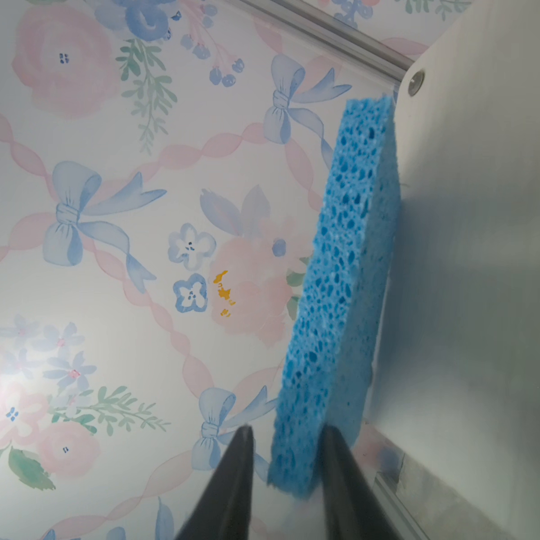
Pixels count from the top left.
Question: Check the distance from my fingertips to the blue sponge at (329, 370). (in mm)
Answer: 26 mm

